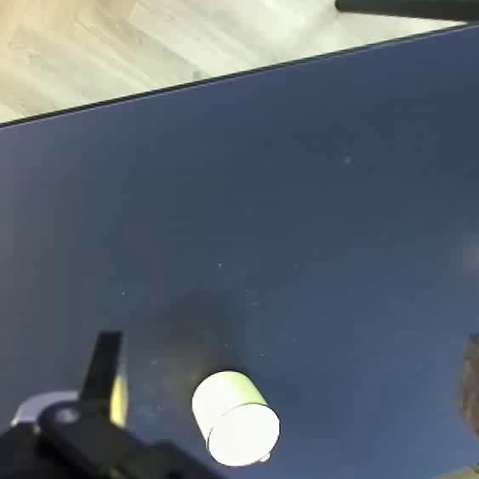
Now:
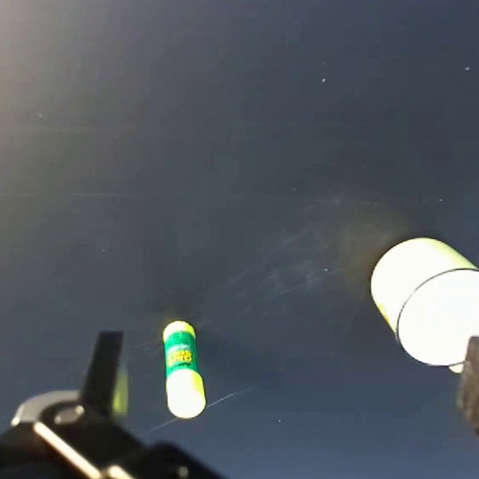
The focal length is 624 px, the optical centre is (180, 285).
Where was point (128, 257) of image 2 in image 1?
hidden
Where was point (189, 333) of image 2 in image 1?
hidden
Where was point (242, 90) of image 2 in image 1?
[67, 311]
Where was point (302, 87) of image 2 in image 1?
[109, 299]
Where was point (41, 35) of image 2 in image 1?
out of view
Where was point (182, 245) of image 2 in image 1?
hidden
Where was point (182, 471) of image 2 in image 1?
on the gripper
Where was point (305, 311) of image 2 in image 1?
[152, 436]
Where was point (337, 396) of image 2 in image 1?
out of view
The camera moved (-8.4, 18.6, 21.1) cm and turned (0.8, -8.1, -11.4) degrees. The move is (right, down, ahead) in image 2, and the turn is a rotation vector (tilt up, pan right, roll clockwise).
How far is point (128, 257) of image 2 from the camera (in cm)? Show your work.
Same point in image 1: hidden, so can't triangulate
Depth by eye ≈ 58.0 cm
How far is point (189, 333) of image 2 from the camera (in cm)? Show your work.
Same point in image 1: hidden, so can't triangulate
Depth by eye ≈ 59.9 cm
